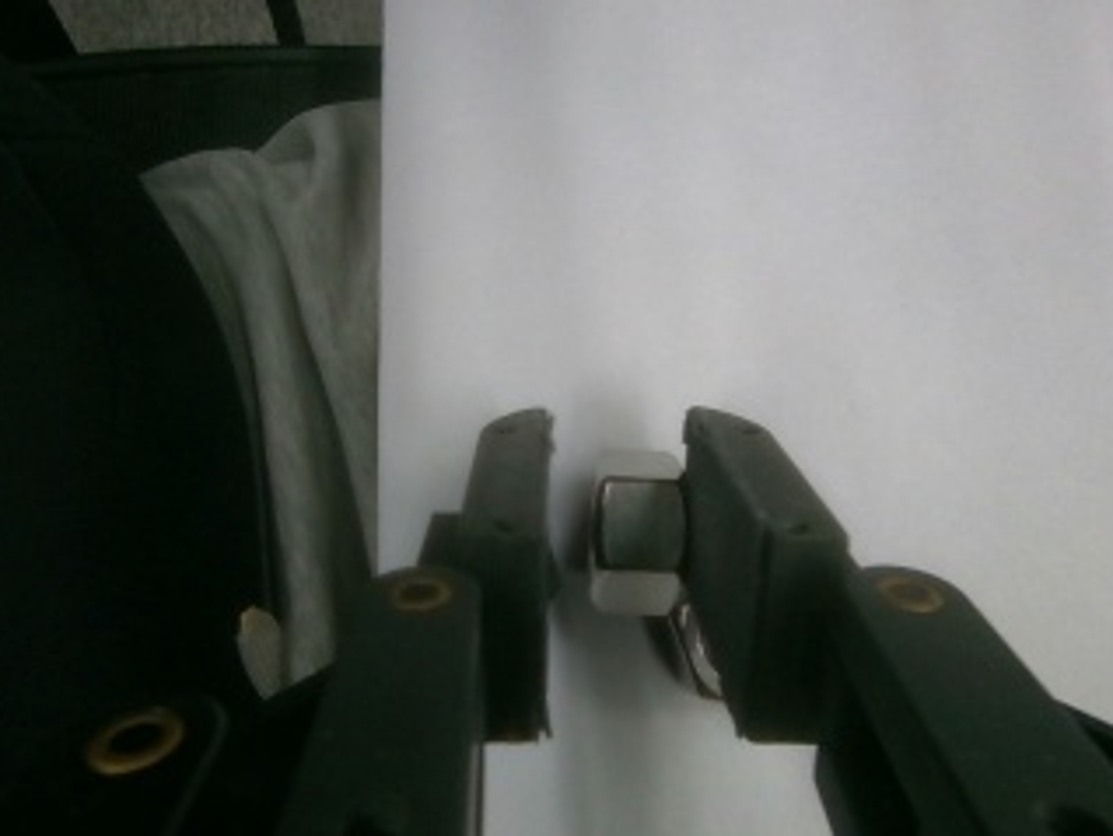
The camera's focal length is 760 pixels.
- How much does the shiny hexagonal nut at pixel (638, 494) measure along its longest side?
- That's around 2.0 centimeters.
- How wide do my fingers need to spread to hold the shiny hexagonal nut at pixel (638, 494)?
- Approximately 1.1 centimeters.
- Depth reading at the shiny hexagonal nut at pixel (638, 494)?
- 9.1 centimeters.
